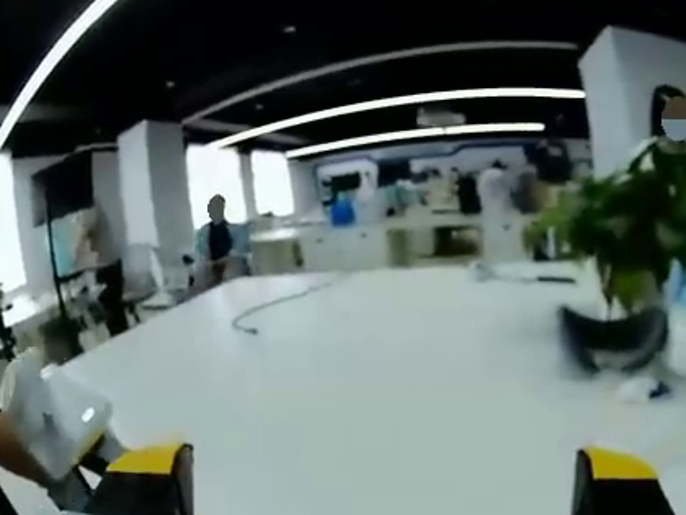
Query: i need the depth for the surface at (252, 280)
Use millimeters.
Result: 1354 millimetres.
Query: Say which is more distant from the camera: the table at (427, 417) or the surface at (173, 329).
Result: The surface at (173, 329).
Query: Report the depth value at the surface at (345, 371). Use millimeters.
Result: 518 millimetres.
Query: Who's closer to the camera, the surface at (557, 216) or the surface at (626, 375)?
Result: The surface at (626, 375).
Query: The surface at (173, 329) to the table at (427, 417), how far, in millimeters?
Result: 743 millimetres.
